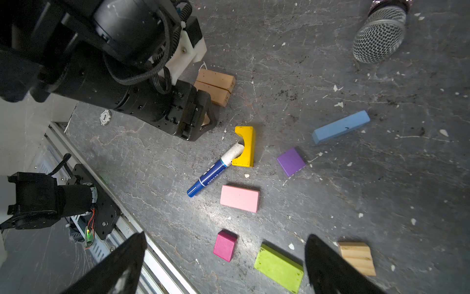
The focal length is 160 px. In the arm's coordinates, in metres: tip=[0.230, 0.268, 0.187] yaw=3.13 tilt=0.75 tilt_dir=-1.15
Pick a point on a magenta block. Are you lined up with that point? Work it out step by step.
Magenta block: at (225, 245)
Going straight down, the gripper lands at: (264, 204)
Offset right in the image ≈ -0.060 m
Offset up in the image ≈ -0.059 m
Image right, in the arm's axes = (cos(yaw), sin(yaw)) = (cos(3.13), sin(3.13)) = (-1.000, 0.012)
Image up, in the arm's axes = (-sin(yaw), cos(yaw)) = (-0.012, -1.000)
Move = offset right × image right + offset up × image up = -0.060 × (-1.000, 0.012) + (-0.059) × (-0.012, -1.000) = (0.061, 0.058) m
Target = tip + move = (0.230, 0.268) + (0.061, 0.058) = (0.291, 0.326) m
Length of the move = √(0.061² + 0.058²) = 0.084 m
Lined up (within 0.02 m)? 0.084 ≥ 0.02, so no
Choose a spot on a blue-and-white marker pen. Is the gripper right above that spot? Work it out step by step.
Blue-and-white marker pen: at (213, 173)
Going straight down, the gripper lands at: (264, 204)
Offset right in the image ≈ -0.079 m
Offset up in the image ≈ 0.045 m
Image right, in the arm's axes = (cos(yaw), sin(yaw)) = (cos(3.13), sin(3.13)) = (-1.000, 0.012)
Image up, in the arm's axes = (-sin(yaw), cos(yaw)) = (-0.012, -1.000)
Move = offset right × image right + offset up × image up = -0.079 × (-1.000, 0.012) + 0.045 × (-0.012, -1.000) = (0.078, -0.046) m
Target = tip + move = (0.230, 0.268) + (0.078, -0.046) = (0.308, 0.222) m
Length of the move = √(0.078² + (-0.046)²) = 0.091 m
Lined up (within 0.02 m)? 0.091 ≥ 0.02, so no
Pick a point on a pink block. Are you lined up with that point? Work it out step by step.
Pink block: at (240, 198)
Going straight down, the gripper lands at: (264, 204)
Offset right in the image ≈ -0.035 m
Offset up in the image ≈ 0.008 m
Image right, in the arm's axes = (cos(yaw), sin(yaw)) = (cos(3.13), sin(3.13)) = (-1.000, 0.012)
Image up, in the arm's axes = (-sin(yaw), cos(yaw)) = (-0.012, -1.000)
Move = offset right × image right + offset up × image up = -0.035 × (-1.000, 0.012) + 0.008 × (-0.012, -1.000) = (0.035, -0.008) m
Target = tip + move = (0.230, 0.268) + (0.035, -0.008) = (0.265, 0.260) m
Length of the move = √(0.035² + (-0.008)²) = 0.036 m
Lined up (within 0.02 m)? 0.036 ≥ 0.02, so no
